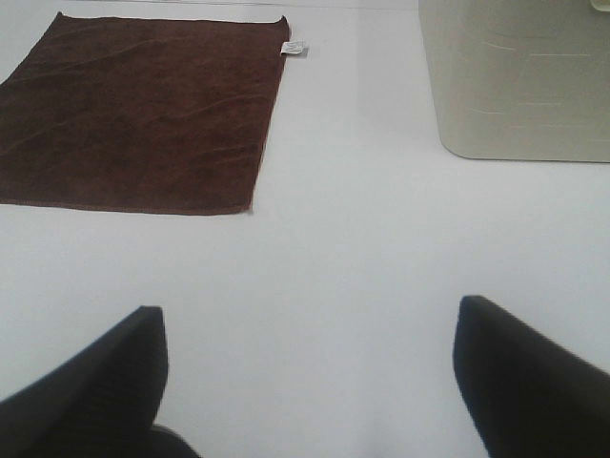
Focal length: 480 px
the spot at 80,389 distance from viewpoint: 3.2 in
the spot at 191,328 camera distance: 14.8 in
range to the spot at 259,293: 15.5 in
d(the spot at 78,182, the spot at 80,389): 17.1 in
the spot at 33,270 distance to camera: 16.2 in
